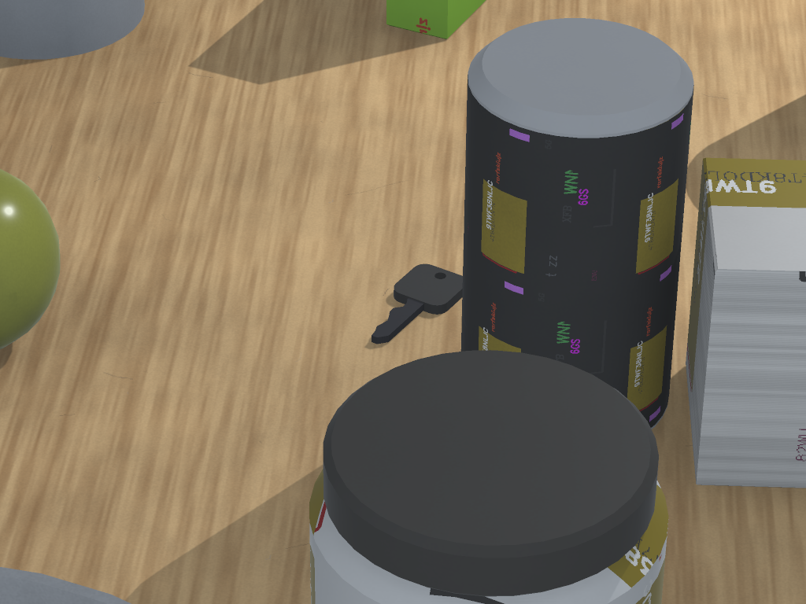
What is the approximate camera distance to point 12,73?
0.998 meters

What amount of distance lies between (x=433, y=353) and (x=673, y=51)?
141mm

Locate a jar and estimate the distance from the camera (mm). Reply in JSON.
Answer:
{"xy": [488, 488], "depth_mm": 595}

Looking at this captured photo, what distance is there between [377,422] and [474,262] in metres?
0.172

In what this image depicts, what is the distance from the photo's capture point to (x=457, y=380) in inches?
24.79

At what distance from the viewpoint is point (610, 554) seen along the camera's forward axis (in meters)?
0.591

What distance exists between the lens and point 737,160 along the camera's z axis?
79.6cm

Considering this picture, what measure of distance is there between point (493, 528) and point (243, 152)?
391 millimetres

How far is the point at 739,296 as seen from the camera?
75.1 centimetres

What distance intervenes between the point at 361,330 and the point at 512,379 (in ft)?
0.759

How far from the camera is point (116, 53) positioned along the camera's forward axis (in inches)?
39.83

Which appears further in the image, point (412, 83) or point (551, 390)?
point (412, 83)

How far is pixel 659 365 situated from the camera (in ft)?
2.610

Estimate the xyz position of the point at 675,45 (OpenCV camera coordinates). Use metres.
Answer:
(0.107, -0.101, 1.020)

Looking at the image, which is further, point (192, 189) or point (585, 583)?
point (192, 189)

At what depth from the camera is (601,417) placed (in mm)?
618

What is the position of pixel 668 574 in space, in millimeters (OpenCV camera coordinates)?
(77, 79, 757)

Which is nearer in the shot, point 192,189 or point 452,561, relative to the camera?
point 452,561
